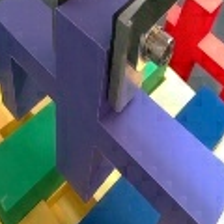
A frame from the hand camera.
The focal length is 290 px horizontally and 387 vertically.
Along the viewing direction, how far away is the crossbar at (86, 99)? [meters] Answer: around 0.143 m
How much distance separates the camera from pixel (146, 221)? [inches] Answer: around 8.2 in
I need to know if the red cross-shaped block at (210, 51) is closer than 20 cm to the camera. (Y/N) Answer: N
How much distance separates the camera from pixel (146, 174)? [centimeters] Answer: around 13.6 cm
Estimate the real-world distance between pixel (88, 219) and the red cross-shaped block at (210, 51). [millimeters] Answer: around 216 mm
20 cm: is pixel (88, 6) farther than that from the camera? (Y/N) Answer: N
